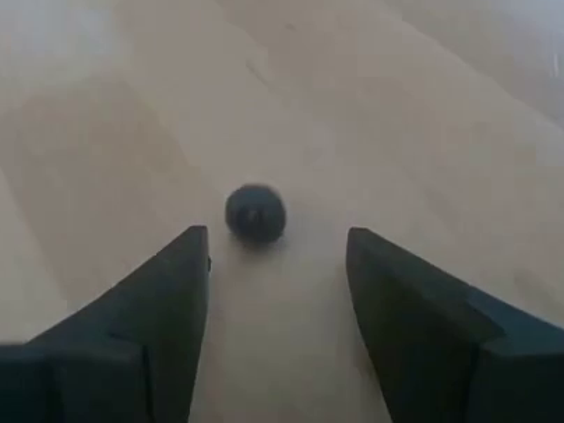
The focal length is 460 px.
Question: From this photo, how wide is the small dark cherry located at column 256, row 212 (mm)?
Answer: 15 mm

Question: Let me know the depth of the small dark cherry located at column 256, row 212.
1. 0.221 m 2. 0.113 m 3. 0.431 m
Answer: 2

